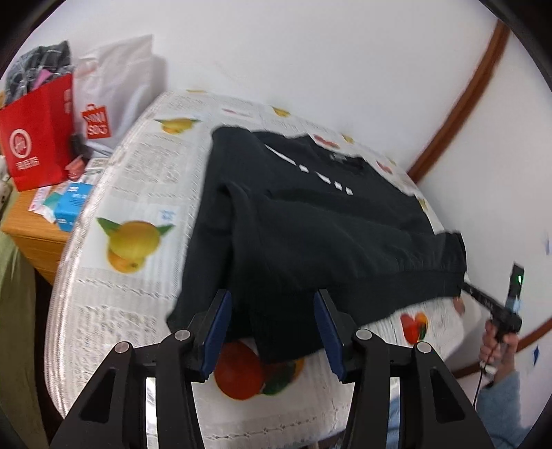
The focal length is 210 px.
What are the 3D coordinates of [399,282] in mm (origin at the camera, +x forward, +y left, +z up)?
(239, -164, -55)

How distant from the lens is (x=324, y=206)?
0.281 m

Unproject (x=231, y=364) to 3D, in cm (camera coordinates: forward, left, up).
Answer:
(15.0, 3.4, -10.1)

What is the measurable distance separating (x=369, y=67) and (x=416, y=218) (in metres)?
0.472

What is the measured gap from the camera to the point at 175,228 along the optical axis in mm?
203

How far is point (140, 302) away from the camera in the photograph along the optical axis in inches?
5.81

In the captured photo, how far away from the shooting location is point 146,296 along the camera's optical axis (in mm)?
153

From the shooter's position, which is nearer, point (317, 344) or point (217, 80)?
point (317, 344)

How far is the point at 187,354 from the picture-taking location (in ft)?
0.218

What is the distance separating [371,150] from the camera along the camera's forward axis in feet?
2.178

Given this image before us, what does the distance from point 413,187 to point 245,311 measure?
757 mm

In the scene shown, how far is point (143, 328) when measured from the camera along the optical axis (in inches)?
5.38

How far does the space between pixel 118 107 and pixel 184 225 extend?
41.5cm

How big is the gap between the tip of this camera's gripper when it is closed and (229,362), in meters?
0.076

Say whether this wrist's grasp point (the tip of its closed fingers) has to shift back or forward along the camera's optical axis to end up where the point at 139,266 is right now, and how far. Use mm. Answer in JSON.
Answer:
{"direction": "forward", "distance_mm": 35}

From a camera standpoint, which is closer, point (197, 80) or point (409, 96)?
point (197, 80)

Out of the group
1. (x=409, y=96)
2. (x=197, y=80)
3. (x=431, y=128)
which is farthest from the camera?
(x=431, y=128)

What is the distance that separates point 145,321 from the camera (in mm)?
141

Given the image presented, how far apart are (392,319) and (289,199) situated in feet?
0.688

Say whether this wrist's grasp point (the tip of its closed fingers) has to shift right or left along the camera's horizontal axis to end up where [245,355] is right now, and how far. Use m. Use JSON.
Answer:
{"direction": "left", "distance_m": 0.023}

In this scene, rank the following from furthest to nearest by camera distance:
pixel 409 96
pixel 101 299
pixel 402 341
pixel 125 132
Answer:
pixel 409 96, pixel 125 132, pixel 402 341, pixel 101 299

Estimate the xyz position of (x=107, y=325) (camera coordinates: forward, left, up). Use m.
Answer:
(0.122, 0.133, -0.069)

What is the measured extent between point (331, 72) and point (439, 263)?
55.6cm

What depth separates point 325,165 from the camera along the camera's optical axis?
0.378 meters

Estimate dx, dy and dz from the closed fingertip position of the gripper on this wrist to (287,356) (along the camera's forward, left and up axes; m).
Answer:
(0.024, -0.012, -0.059)

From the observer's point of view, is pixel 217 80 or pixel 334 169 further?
pixel 217 80

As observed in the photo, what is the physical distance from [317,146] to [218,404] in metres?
0.452
